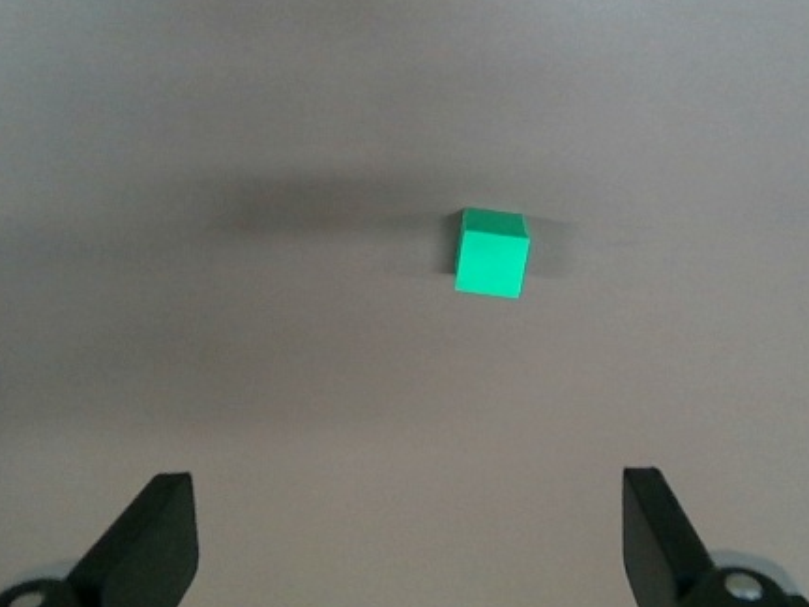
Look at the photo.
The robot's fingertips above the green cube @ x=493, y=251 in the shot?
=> no
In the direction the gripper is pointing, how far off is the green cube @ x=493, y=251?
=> roughly 22.6 cm
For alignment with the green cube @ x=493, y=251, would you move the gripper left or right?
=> right
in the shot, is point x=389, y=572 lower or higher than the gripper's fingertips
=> lower
